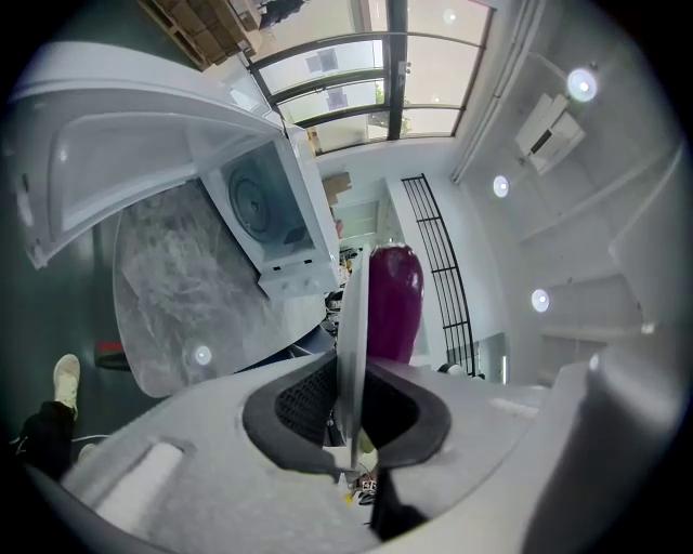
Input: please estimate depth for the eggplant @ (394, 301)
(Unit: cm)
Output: 10 centimetres
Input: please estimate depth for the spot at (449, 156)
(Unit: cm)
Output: 351 centimetres
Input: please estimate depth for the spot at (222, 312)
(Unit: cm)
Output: 33 centimetres
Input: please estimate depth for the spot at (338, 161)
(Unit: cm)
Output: 357 centimetres
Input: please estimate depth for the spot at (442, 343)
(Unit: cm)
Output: 366 centimetres
